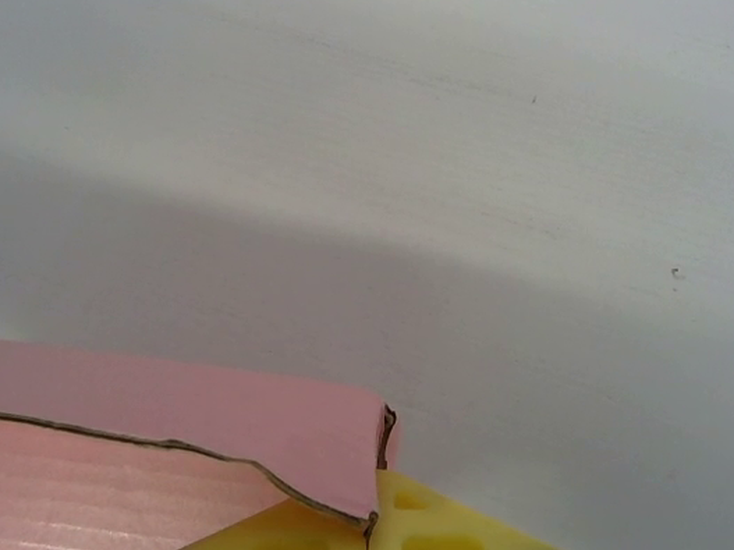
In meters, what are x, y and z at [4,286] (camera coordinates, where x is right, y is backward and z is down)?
(-0.146, -0.214, 0.004)

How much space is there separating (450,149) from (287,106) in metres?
0.07

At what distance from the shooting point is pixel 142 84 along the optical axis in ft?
0.82

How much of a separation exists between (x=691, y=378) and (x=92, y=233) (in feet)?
0.79

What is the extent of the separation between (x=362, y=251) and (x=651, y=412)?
0.401 feet

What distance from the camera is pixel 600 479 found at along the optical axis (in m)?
0.19

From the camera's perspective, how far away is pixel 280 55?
254 millimetres

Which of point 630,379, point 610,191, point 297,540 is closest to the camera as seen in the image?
point 297,540

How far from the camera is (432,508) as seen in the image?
78 millimetres

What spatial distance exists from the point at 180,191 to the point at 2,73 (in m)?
0.11

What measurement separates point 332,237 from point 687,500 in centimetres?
15.9

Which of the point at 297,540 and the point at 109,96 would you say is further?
the point at 109,96

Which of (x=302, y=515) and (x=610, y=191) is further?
(x=610, y=191)

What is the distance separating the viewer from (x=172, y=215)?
225 mm

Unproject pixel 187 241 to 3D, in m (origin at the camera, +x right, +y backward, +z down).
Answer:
(-0.073, -0.221, -0.014)

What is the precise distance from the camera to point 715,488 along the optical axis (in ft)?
0.61

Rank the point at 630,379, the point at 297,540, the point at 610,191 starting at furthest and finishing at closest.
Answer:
1. the point at 610,191
2. the point at 630,379
3. the point at 297,540

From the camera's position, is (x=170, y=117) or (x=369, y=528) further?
(x=170, y=117)

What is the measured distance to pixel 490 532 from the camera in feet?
0.23

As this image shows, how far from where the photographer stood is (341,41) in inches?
10.08

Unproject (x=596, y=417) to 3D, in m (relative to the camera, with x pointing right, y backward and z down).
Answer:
(0.083, -0.196, 0.051)

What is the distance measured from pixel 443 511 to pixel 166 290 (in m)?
0.17

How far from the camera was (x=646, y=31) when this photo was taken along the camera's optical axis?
25.7 centimetres
